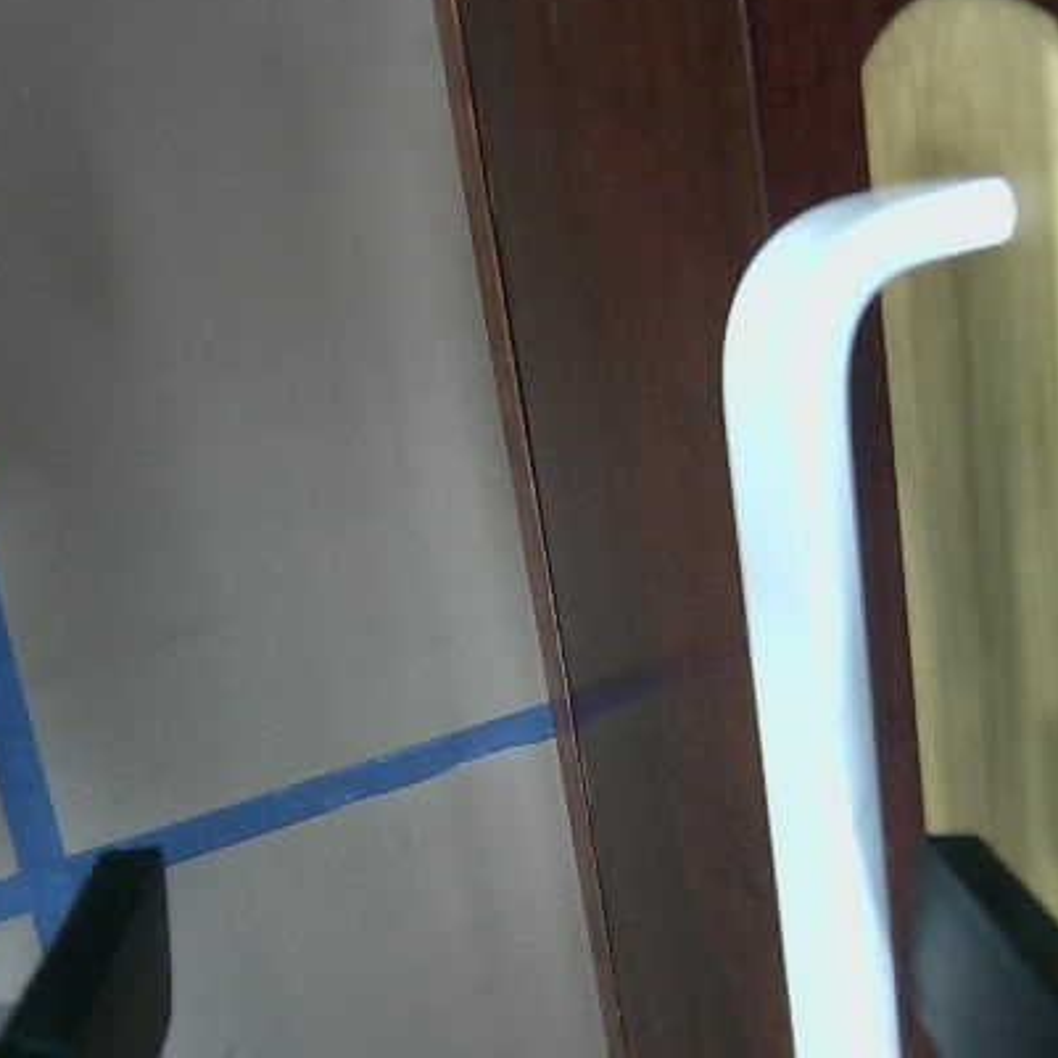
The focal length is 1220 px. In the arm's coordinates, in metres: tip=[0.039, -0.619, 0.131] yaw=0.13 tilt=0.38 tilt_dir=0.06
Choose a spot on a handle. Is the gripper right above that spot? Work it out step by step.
Handle: at (808, 286)
Spot straight below the gripper: (282, 605)
Error right in the picture ≈ 0.019 m
Error up in the picture ≈ 0.075 m
Picture right, in the arm's axes = (cos(yaw), sin(yaw)) = (cos(0.13), sin(0.13)) = (0.992, 0.130)
Picture up, in the arm's axes = (-sin(yaw), cos(yaw)) = (-0.130, 0.992)
Move = error right × picture right + error up × picture up = 0.019 × (0.992, 0.130) + 0.075 × (-0.130, 0.992) = (0.009, 0.077) m
New position = tip + move = (0.039, -0.619) + (0.009, 0.077) = (0.048, -0.542) m
Distance to move = √(0.009² + 0.077²) = 0.078 m
Lined up (within 0.02 m)? 0.078 ≥ 0.02, so no
